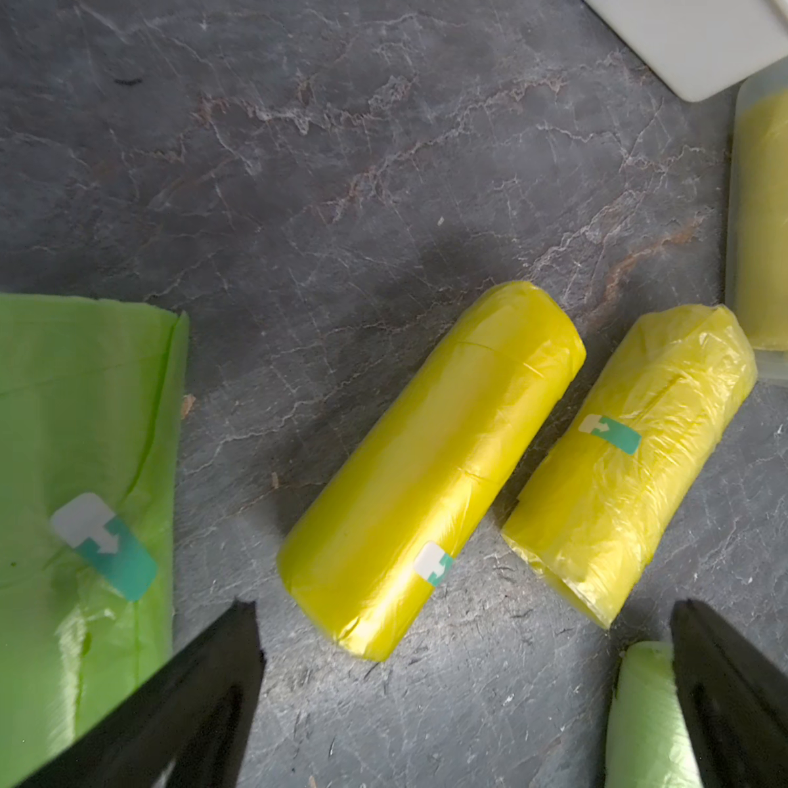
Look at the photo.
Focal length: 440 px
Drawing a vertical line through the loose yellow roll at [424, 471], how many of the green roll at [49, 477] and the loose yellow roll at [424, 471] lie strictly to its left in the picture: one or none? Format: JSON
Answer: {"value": "one"}
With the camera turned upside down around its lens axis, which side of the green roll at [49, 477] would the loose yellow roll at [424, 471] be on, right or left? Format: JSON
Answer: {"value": "left"}
